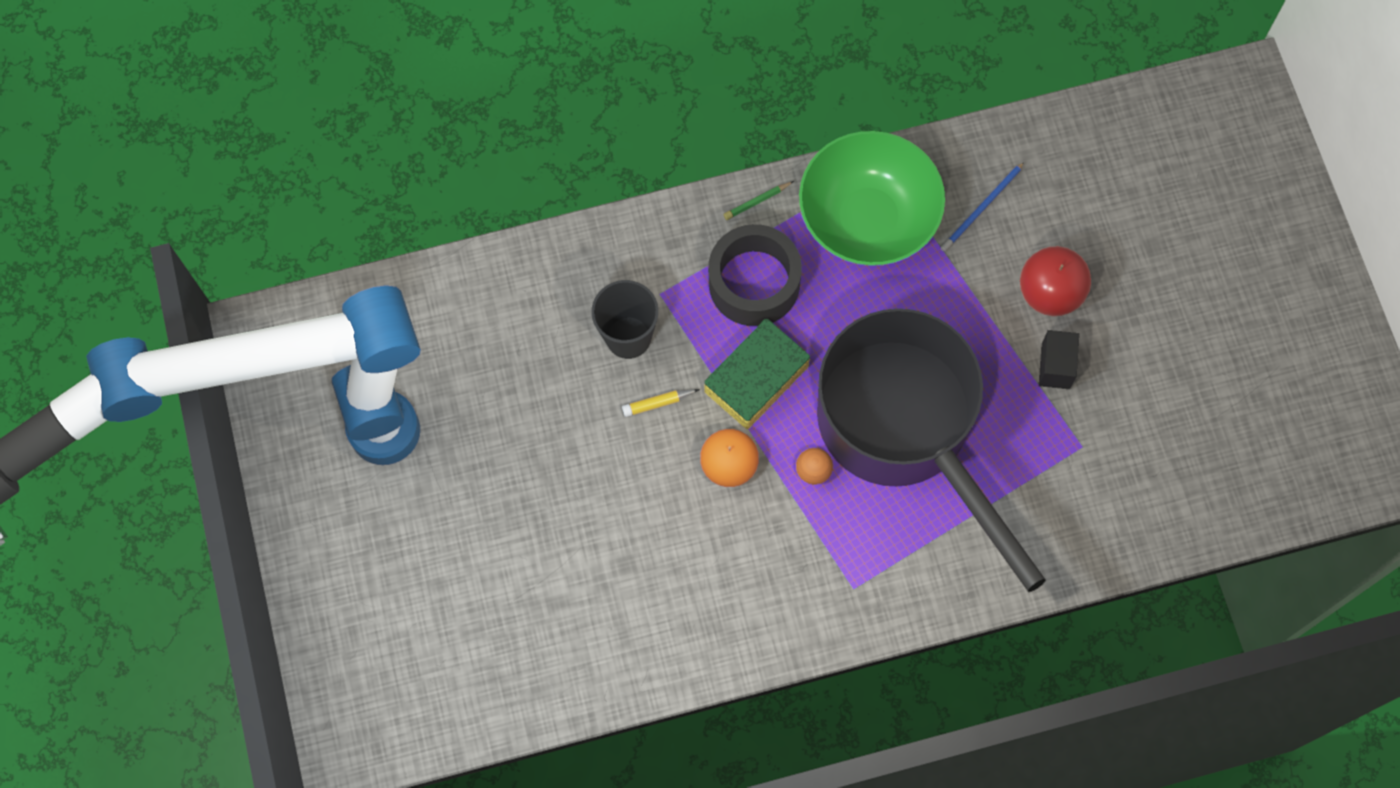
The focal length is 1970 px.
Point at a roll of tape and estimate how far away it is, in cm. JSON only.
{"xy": [754, 243], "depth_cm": 216.1}
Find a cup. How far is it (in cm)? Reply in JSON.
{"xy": [625, 317], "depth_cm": 215.8}
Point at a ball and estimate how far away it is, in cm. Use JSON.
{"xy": [814, 466], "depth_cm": 206.5}
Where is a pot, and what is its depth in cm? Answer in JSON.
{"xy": [909, 412], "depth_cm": 211.9}
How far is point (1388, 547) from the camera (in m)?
2.307
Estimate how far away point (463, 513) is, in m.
2.096
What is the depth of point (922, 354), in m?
2.139
